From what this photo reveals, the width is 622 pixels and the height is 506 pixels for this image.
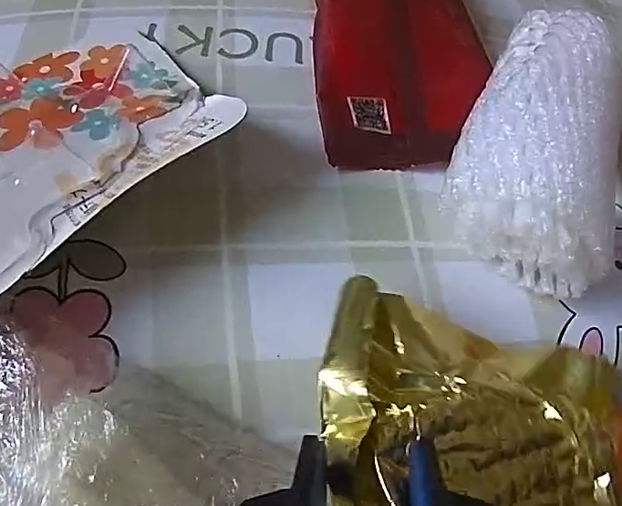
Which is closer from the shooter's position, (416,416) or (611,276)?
(416,416)

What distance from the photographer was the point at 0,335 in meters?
0.129

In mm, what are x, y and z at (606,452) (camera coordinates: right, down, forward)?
(79, 52, 128)

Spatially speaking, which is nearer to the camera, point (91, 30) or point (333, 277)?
point (333, 277)

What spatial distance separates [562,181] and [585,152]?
1.6 cm

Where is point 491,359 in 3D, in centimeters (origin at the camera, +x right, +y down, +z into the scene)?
(4.9, 2.9, 14.5)

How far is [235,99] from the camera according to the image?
0.195 meters

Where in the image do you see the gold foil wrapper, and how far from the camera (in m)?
(487, 458), 0.122 m

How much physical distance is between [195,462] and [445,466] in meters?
0.059

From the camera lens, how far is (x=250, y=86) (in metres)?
0.217

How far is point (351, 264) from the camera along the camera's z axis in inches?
7.35

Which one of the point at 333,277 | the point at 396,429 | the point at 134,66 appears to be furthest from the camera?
the point at 134,66

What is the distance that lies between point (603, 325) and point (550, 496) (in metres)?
0.102

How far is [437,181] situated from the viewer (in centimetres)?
21.2

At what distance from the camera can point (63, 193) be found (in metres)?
0.155

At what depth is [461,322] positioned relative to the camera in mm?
185

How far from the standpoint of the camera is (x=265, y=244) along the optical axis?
0.604 feet

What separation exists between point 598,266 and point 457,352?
7.0 centimetres
